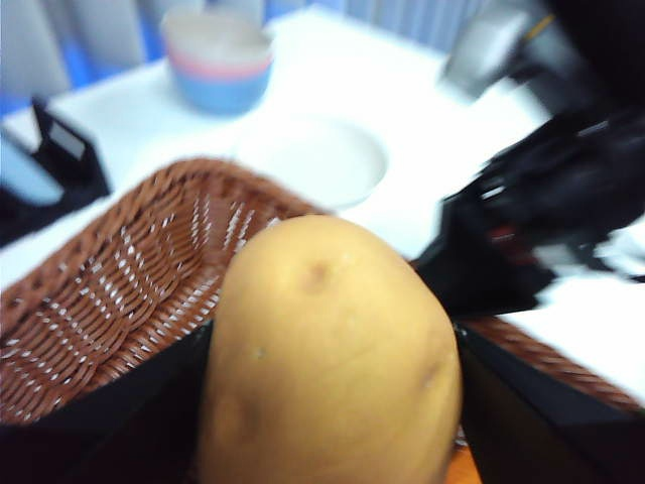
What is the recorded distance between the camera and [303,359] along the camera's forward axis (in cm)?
8.6

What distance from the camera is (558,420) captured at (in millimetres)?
81

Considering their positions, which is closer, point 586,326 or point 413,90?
point 586,326

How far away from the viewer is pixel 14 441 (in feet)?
0.199

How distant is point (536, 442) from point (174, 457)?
0.074m

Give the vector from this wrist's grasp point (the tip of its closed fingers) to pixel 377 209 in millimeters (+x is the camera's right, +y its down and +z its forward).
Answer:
(59, -69, 442)

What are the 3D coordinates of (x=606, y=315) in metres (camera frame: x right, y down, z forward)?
(0.292, 0.077, 0.488)

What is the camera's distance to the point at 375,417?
86 millimetres

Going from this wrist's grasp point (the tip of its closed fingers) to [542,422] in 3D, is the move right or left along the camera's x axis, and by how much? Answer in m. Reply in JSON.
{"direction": "right", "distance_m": 0.039}

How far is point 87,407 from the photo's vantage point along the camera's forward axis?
0.084m

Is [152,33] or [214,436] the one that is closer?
[214,436]

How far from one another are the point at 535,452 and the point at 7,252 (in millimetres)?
522

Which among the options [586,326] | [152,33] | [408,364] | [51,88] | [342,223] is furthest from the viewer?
[152,33]

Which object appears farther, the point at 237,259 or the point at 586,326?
the point at 586,326

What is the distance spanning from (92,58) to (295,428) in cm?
76.0

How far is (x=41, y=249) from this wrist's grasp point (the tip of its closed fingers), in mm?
449

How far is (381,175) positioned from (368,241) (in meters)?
0.517

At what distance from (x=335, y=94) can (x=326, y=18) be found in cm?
34.7

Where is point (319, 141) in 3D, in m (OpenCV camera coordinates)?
(-0.015, -0.145, 0.652)

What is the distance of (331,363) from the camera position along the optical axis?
0.280 feet

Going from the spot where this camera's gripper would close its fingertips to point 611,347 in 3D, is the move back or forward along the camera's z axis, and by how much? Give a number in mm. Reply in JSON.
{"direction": "forward", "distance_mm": 327}

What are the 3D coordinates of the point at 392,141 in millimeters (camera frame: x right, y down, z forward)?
(93, -151, 682)

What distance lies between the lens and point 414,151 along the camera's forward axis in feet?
2.192

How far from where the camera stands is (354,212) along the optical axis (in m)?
0.566

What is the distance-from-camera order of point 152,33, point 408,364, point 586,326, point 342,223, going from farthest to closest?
point 152,33 > point 586,326 > point 342,223 > point 408,364

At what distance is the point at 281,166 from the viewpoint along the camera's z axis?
604 mm
